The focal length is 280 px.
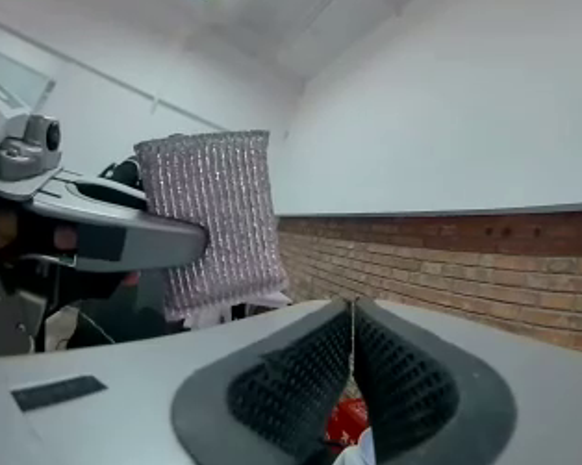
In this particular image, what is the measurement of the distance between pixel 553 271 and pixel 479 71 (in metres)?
0.915

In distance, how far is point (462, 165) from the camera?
96.2 centimetres

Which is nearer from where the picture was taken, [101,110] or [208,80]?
[101,110]

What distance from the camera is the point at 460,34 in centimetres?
103.7

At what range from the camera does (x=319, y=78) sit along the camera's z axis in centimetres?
269.4

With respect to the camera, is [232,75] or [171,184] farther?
[232,75]

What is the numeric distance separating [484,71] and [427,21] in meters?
0.773

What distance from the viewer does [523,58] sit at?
717 mm

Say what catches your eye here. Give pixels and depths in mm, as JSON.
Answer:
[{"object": "scrubber", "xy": [212, 219], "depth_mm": 200}]

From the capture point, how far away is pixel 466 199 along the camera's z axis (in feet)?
3.041

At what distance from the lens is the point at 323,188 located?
197.3cm

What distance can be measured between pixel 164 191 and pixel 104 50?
308.3 centimetres

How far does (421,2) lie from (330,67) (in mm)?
1265

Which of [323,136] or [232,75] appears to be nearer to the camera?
[323,136]

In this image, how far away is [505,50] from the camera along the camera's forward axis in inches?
31.38

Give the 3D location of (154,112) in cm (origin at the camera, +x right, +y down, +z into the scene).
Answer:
(-135.6, -107.3, 247.0)

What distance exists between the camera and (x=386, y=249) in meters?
1.462

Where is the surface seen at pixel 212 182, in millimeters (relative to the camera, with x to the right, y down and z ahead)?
(-56, -33, 196)
